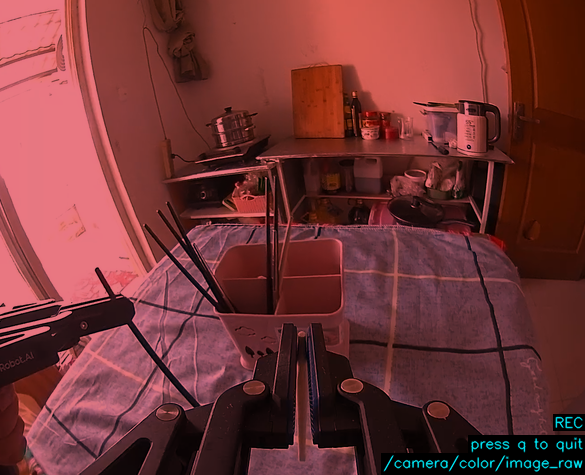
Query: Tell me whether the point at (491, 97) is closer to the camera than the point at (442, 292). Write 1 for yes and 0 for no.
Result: 0
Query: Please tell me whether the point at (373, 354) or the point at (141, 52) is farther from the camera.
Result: the point at (141, 52)
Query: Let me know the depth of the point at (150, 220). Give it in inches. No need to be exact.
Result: approx. 59 inches
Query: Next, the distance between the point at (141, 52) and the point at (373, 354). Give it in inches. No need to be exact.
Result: approx. 72 inches
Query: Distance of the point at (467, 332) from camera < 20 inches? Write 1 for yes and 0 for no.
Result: 1
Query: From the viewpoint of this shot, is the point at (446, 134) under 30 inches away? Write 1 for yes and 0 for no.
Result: 0
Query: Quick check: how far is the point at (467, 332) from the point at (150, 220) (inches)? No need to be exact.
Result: approx. 64 inches
